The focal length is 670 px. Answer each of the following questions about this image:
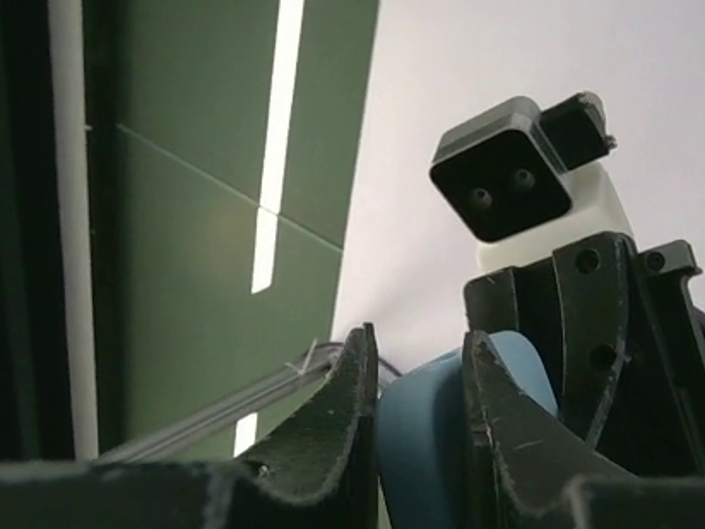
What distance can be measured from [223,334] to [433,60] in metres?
0.94

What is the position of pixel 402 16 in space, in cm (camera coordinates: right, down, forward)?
(5.9, -28.6, 77.3)

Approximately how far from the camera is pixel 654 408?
190 millimetres

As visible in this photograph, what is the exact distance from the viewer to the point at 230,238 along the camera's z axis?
4.609 feet

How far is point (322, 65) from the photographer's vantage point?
1.08m

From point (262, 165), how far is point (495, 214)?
1056 mm

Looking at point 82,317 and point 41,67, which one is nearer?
point 41,67

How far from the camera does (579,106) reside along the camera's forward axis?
0.726 feet

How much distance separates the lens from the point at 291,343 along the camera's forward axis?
4.497 feet

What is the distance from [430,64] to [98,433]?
1.71 metres

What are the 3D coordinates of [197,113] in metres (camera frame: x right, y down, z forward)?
(-0.298, -0.293, 1.348)

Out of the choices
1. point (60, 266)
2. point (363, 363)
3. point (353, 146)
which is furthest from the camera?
point (60, 266)

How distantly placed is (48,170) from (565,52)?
130.1 cm

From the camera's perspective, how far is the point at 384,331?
0.94 metres

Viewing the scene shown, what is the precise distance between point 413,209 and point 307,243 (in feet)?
1.42

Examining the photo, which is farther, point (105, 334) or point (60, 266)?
point (105, 334)

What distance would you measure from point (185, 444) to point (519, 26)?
2.031ft

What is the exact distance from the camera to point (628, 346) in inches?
7.58

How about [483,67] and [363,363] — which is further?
[483,67]

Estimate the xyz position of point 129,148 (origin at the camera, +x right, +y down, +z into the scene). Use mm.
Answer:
(-487, -256, 1539)

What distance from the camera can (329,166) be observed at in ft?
3.76

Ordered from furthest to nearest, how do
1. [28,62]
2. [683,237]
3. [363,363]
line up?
[28,62] → [683,237] → [363,363]

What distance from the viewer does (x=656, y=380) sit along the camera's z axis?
0.19 m
